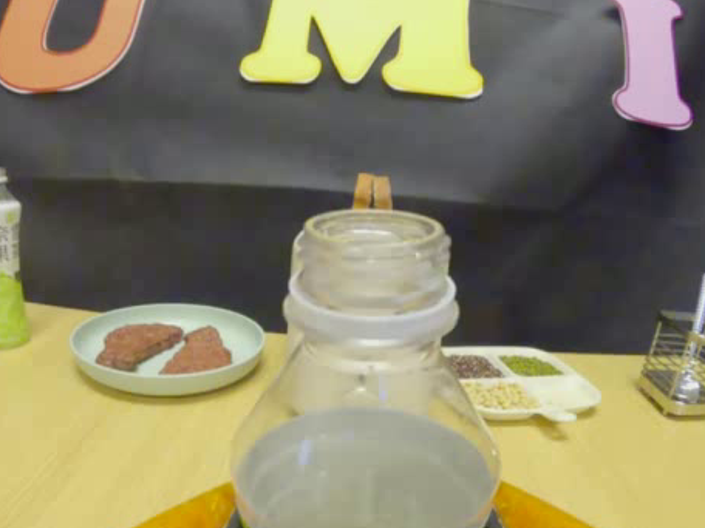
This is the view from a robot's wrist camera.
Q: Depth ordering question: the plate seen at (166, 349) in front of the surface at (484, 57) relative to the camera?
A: yes
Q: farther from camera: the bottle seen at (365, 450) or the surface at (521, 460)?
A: surface at (521, 460)
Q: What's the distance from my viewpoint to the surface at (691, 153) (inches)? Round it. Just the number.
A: 26
